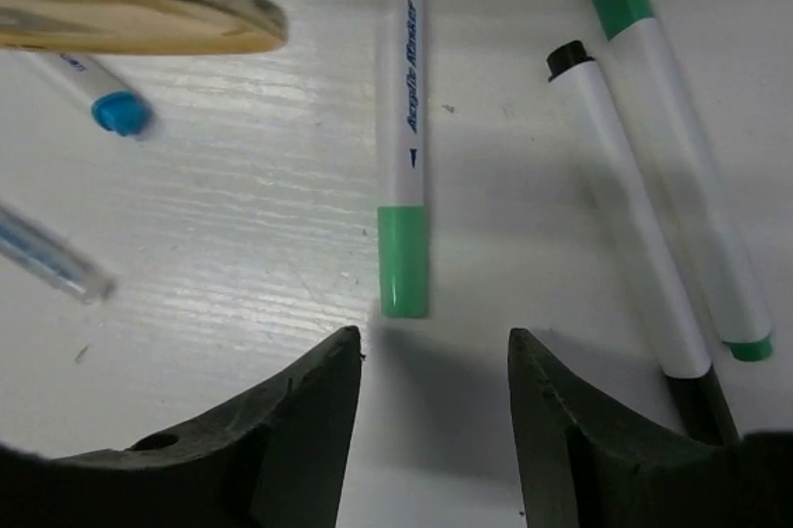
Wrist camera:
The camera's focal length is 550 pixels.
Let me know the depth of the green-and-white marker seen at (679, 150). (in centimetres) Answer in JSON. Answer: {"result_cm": 14.7}
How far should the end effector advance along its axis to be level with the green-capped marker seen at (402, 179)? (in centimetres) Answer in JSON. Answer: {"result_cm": 3.9}
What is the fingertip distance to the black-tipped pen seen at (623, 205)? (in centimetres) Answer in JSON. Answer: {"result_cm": 6.4}
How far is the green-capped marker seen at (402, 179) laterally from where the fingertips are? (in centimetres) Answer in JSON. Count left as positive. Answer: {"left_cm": 0.9}
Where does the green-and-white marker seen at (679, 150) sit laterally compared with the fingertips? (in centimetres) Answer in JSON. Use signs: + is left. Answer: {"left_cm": -6.6}
